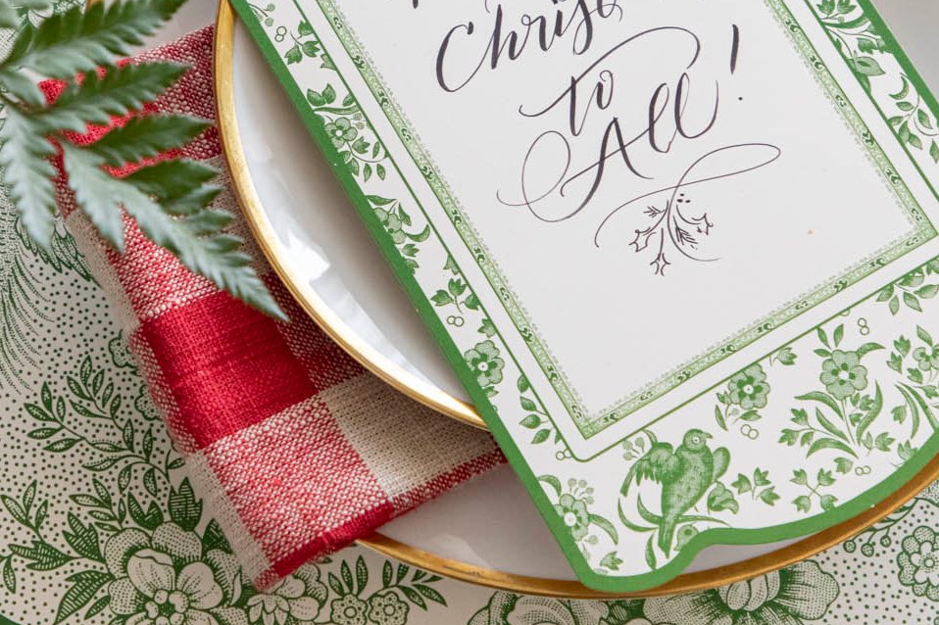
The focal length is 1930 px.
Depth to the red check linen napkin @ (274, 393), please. 54.0 cm
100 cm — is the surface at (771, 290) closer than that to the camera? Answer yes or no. yes
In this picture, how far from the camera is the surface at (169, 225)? 41.0 cm
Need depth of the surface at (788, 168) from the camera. 52.0 cm
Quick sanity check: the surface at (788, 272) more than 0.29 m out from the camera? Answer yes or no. yes
